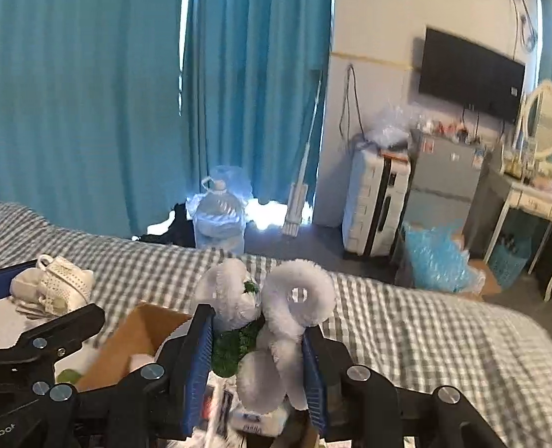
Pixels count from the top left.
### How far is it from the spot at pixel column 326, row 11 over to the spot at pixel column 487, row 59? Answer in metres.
Roughly 1.038m.

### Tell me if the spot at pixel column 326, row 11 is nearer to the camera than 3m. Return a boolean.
True

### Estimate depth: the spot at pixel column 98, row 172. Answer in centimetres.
It's roughly 124.8cm from the lens.

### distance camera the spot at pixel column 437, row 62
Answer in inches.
Close to 56.5in.

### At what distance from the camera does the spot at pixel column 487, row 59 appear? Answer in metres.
I'd estimate 1.317m.

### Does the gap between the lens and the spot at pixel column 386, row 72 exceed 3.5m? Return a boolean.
False

